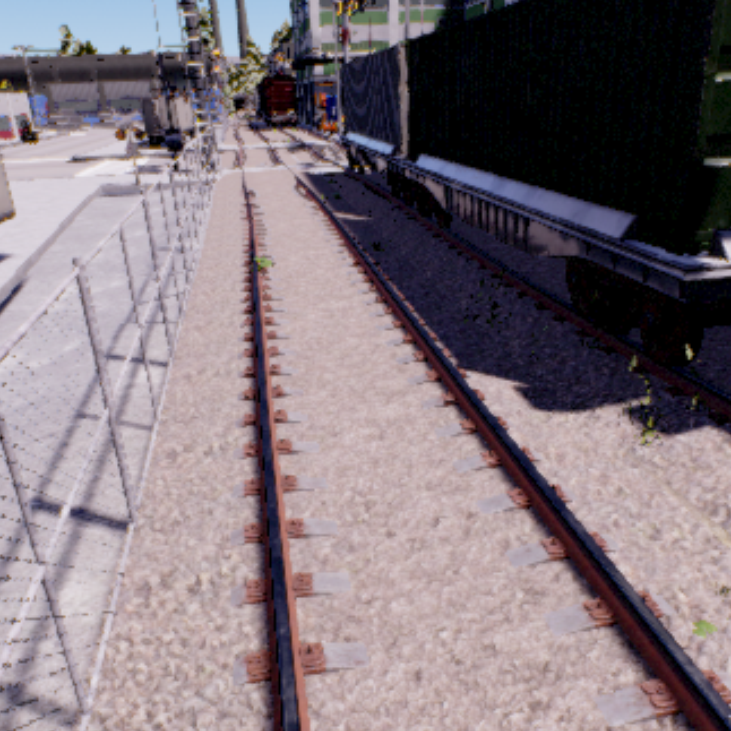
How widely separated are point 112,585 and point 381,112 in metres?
19.5

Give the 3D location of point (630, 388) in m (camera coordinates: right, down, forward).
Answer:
(2.90, 0.28, 7.83)

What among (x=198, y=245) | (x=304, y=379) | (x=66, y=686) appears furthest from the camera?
(x=198, y=245)

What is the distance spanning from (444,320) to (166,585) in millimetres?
6612

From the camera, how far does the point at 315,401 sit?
791 centimetres

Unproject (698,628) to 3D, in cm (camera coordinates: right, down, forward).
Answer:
(201, 159, 417)

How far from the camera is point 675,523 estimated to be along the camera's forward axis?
5.41 metres

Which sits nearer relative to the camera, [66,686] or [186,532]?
[66,686]

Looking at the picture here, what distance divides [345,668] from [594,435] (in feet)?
12.9

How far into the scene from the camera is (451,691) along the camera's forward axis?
150 inches

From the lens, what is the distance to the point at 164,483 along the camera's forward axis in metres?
6.48

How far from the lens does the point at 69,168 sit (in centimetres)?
4504

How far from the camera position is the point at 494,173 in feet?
40.7

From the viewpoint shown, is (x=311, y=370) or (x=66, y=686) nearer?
(x=66, y=686)

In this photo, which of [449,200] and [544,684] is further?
[449,200]

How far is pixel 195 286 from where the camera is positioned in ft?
45.4

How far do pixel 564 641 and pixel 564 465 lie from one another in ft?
7.59

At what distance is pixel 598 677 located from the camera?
384 centimetres

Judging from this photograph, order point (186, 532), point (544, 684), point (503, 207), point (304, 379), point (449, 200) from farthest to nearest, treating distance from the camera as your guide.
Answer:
1. point (449, 200)
2. point (503, 207)
3. point (304, 379)
4. point (186, 532)
5. point (544, 684)

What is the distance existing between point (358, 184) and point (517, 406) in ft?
70.2

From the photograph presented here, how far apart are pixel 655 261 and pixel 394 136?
14.5 m

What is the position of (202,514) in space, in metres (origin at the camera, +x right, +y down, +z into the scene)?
(-1.31, 1.23, 5.80)

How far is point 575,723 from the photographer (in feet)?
11.7
